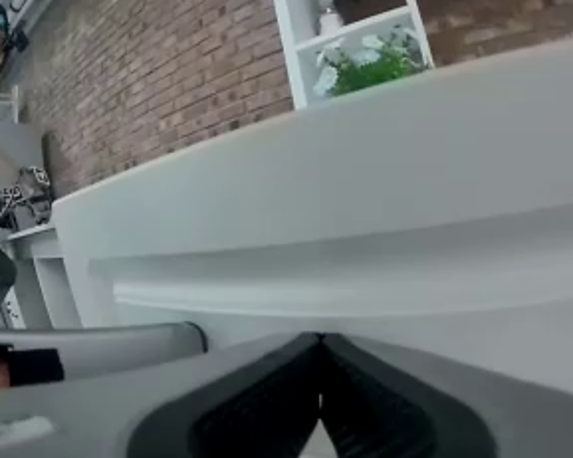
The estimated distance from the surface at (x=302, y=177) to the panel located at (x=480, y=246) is 6.0 cm.
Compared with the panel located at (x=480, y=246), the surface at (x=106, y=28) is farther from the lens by 126.1 cm.
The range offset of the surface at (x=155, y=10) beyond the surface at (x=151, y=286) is 99.8 cm.
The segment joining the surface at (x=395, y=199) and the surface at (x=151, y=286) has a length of 12.4 cm.
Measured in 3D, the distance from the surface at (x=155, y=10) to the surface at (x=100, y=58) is 50.4 cm.
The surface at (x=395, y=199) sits 8.5 cm from the camera.
